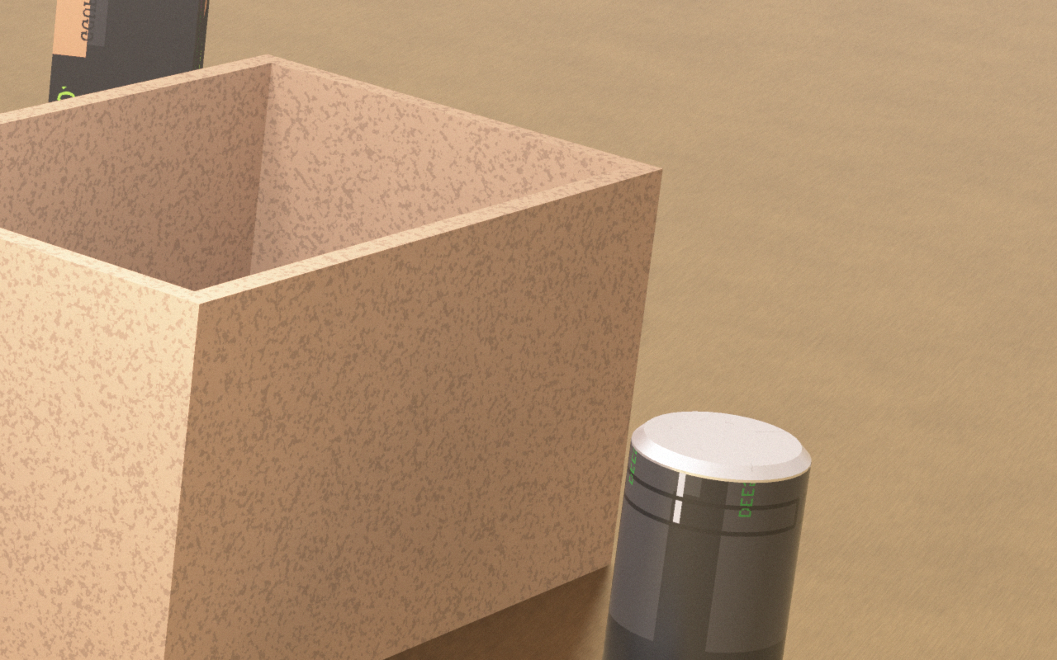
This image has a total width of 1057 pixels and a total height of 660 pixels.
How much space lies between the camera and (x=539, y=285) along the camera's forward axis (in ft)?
5.631

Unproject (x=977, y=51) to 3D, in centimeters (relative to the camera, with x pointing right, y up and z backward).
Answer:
(28.2, 17.5, -278.3)

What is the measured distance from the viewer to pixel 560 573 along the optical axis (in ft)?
5.872

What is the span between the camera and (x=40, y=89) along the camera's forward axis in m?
2.431

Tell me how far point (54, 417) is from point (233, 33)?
1.046 meters

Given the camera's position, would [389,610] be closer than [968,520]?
Yes

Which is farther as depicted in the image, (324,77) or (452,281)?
(324,77)

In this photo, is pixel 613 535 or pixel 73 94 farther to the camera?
pixel 73 94

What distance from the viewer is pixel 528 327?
1717 millimetres

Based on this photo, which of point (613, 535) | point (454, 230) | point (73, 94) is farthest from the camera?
point (73, 94)

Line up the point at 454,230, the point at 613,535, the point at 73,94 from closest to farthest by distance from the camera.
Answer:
1. the point at 454,230
2. the point at 613,535
3. the point at 73,94

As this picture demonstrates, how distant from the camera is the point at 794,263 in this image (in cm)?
227.8

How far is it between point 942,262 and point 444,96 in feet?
1.145

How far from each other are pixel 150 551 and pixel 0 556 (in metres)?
0.071

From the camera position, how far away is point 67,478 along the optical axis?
1579mm

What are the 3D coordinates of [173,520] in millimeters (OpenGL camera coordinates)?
(-125, -67, -1555)

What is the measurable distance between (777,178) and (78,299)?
3.037 feet

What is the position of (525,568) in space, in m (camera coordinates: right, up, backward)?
(-0.001, -0.095, -1.765)

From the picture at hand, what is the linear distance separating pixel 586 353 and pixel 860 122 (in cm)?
84.3

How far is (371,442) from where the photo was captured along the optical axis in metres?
1.645

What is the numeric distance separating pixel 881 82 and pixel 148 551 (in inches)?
46.68

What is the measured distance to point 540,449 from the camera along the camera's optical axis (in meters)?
1.750

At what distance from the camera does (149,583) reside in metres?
1.566
